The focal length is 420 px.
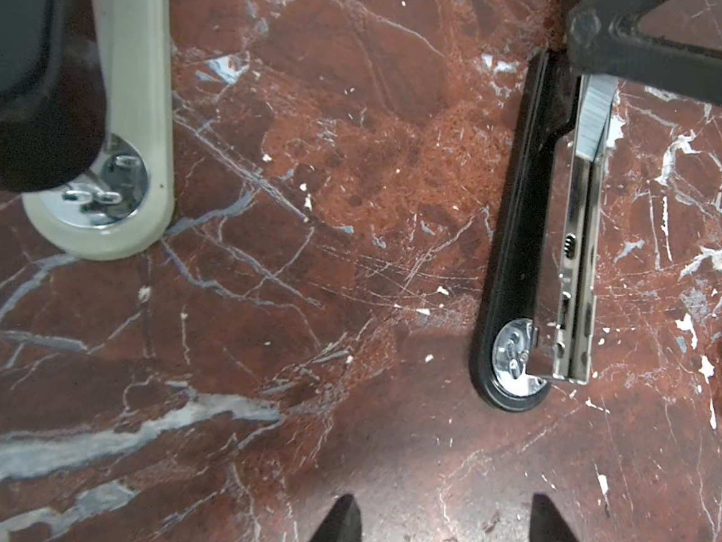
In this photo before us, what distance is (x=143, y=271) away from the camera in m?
0.152

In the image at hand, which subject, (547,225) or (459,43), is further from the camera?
(459,43)

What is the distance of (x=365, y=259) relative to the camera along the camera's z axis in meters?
0.164

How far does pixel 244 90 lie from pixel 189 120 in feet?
0.071

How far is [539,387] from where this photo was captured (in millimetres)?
158

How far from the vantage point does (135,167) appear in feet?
0.484

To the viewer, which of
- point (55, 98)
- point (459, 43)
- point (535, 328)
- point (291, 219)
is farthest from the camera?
point (459, 43)

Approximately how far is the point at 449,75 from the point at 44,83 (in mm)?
140

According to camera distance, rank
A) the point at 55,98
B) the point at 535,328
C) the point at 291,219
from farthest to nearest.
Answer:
the point at 291,219 → the point at 535,328 → the point at 55,98

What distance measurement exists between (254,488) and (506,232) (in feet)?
0.422

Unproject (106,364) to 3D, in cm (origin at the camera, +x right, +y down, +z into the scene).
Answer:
(-7.6, 2.7, 14.7)

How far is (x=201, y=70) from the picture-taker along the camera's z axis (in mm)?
164

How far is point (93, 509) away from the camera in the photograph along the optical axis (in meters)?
0.141

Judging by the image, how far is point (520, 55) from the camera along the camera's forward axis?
0.189 m

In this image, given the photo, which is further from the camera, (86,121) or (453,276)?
(453,276)

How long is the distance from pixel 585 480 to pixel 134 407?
0.173 metres

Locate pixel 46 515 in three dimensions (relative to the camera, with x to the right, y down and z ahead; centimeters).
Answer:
(-8.8, 6.6, 13.9)

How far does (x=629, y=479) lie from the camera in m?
0.169

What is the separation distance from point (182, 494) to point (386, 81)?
157 millimetres

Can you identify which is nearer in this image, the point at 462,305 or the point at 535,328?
the point at 535,328

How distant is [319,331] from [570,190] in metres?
0.107

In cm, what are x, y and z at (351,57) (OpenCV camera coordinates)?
(-0.2, -8.0, 17.5)

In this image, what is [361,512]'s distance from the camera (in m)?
0.151
